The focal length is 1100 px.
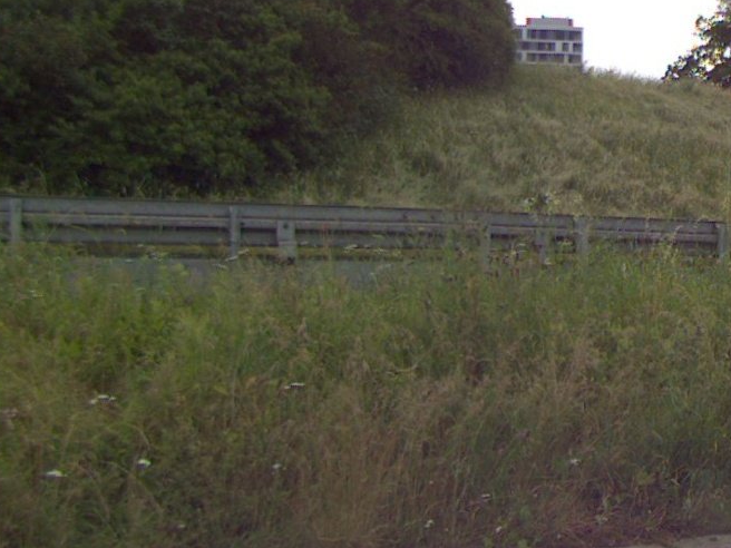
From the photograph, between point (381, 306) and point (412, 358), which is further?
point (381, 306)

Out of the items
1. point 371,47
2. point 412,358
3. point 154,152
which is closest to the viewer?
point 412,358

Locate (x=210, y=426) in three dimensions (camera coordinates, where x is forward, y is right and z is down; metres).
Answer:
(5.92, -0.75, 0.74)

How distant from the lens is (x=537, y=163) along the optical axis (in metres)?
27.7

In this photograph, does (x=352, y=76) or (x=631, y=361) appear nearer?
(x=631, y=361)

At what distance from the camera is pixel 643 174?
27.8 m

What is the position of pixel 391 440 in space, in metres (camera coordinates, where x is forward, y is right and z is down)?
(5.90, 0.15, 0.84)

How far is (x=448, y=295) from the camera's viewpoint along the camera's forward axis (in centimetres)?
694

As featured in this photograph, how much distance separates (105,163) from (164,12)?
4.37 m

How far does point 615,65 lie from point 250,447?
3764 cm

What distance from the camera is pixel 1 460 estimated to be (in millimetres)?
5553

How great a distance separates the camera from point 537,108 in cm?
3195

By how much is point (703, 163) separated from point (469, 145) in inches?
275

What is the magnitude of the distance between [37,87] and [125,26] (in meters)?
2.40

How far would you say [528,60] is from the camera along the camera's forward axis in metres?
38.4

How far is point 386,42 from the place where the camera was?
32.7 metres

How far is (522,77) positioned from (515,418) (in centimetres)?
3136

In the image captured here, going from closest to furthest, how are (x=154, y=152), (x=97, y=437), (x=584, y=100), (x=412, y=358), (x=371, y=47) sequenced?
1. (x=97, y=437)
2. (x=412, y=358)
3. (x=154, y=152)
4. (x=371, y=47)
5. (x=584, y=100)

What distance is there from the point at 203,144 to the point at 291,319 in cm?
1745

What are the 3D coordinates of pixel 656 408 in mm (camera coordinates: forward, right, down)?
(6023, 1626, 734)

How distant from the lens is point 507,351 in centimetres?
704

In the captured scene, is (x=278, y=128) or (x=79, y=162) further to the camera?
(x=278, y=128)

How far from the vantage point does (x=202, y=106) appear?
23.9 metres
